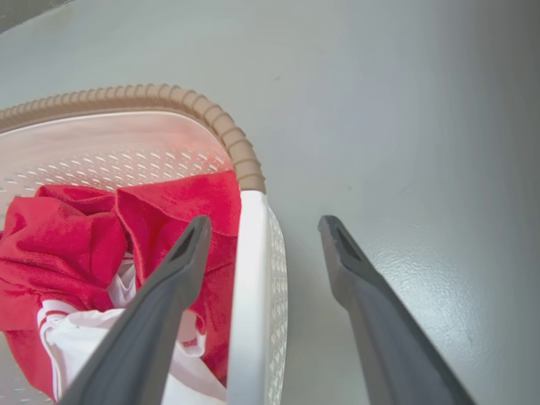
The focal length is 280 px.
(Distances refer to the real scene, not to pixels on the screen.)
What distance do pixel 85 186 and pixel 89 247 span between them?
56mm

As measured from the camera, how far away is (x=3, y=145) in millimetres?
174

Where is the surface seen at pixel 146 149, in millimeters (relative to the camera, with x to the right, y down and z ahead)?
(-81, -35, 176)

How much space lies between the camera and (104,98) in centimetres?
14.5

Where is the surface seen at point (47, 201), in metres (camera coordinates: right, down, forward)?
(-0.151, -0.001, 0.174)

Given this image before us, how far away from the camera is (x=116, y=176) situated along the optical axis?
0.656 ft

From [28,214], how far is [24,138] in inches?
2.05

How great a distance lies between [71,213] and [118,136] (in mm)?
64

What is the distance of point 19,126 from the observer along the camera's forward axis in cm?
16.6

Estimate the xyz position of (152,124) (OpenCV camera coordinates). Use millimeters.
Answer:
(-69, -46, 157)

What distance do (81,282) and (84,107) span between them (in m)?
0.113

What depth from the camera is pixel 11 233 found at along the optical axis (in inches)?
6.65

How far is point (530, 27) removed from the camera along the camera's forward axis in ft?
0.740

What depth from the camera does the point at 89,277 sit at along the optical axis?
18.3 cm

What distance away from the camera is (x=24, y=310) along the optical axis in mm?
164

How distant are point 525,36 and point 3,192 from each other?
1.465ft

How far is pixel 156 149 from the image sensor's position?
0.175 meters
